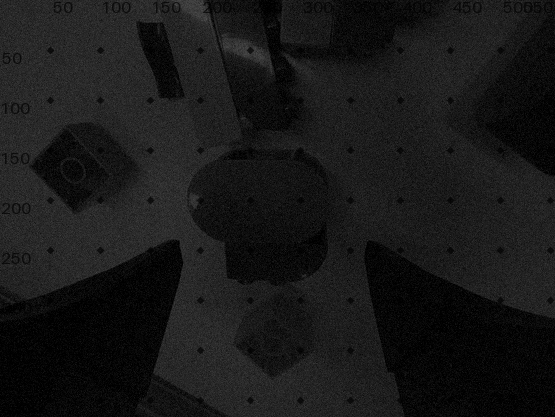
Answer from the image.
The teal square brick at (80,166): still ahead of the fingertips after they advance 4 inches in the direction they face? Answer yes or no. no
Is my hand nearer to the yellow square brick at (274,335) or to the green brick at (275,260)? the green brick
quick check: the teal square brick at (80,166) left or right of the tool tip left
